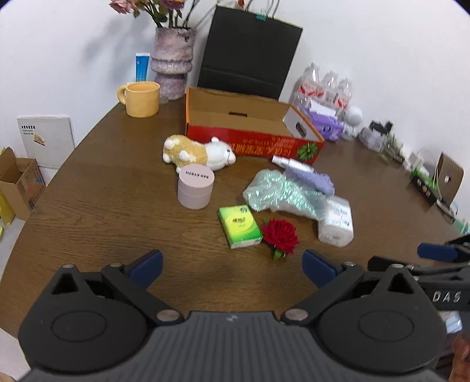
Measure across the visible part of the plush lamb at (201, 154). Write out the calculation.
Real size ≈ 13.6 cm
Edges: (163, 154), (234, 154)
Size in pixels = 234 - 163 = 71 px
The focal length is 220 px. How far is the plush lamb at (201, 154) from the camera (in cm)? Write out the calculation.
Distance = focal length · real size / size in pixels = 220 · 13.6 / 71 = 42.1 cm
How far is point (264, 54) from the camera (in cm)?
52.3
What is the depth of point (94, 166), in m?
0.366
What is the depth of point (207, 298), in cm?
25.5
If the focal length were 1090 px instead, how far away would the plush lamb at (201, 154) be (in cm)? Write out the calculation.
Distance = focal length · real size / size in pixels = 1090 · 13.6 / 71 = 208.8 cm
